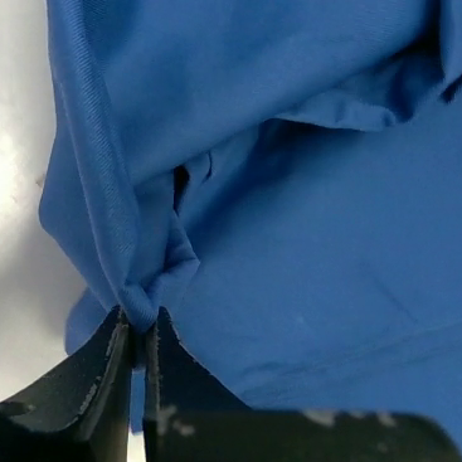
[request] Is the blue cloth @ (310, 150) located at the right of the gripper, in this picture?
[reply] Yes
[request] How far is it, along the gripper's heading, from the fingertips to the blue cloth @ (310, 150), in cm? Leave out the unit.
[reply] 12.6
